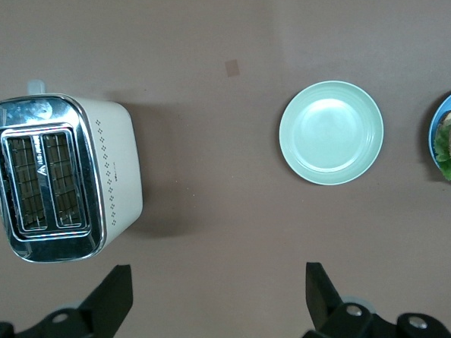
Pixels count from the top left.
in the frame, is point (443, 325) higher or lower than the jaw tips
In the frame, point (443, 325) appears lower than the jaw tips.
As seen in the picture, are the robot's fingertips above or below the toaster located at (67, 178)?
The robot's fingertips appear below the toaster located at (67, 178) in the picture.
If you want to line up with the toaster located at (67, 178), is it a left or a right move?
To reach the toaster located at (67, 178), the hand has to go left.
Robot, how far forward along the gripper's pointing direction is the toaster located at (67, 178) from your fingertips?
Along where the gripper points, the separation between its tips and the toaster located at (67, 178) is 26.9 cm.
